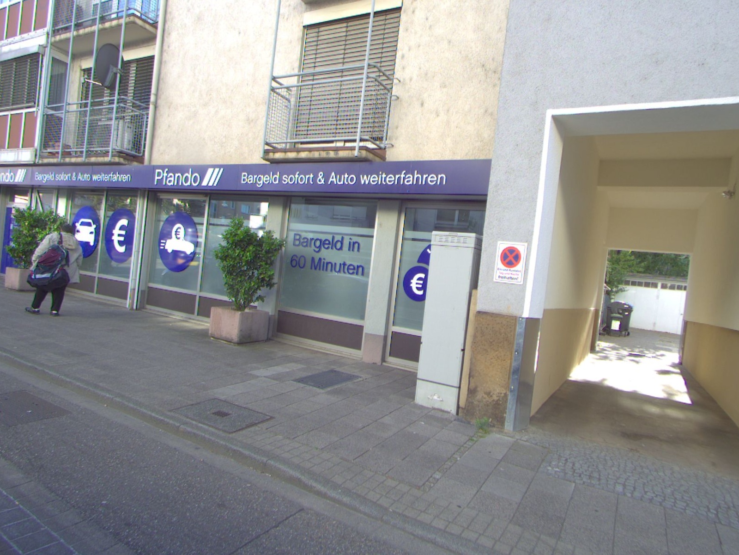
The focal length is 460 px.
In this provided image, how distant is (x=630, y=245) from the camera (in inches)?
510

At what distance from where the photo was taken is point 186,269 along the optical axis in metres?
9.42

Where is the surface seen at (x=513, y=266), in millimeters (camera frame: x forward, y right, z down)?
(4564, 1459, -104)

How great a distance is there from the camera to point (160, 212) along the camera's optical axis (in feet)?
33.1

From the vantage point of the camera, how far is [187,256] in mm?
9336

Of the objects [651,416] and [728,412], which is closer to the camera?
[651,416]

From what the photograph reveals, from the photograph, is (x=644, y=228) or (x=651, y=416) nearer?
(x=651, y=416)

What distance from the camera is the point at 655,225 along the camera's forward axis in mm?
12672

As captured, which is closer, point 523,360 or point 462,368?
point 523,360

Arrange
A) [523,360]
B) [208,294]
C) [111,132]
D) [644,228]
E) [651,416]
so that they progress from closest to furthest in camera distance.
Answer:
[523,360]
[651,416]
[208,294]
[111,132]
[644,228]

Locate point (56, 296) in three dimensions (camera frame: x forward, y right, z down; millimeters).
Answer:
(8221, -5456, 324)

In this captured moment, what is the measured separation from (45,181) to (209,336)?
6794mm

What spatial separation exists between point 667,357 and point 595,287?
5.41 metres

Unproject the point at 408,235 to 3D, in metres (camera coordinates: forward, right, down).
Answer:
(7.04, 0.61, -0.62)

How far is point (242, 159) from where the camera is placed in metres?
8.59

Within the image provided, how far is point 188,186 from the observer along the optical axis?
858 centimetres

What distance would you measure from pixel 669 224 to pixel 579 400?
8847mm

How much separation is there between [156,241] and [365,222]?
454cm

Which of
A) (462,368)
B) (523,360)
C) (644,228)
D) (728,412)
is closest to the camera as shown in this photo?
(523,360)

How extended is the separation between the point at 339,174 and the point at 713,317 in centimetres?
724

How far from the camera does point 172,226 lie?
9653 millimetres

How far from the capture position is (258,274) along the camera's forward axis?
7.42m

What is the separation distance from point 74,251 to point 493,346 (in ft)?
24.9
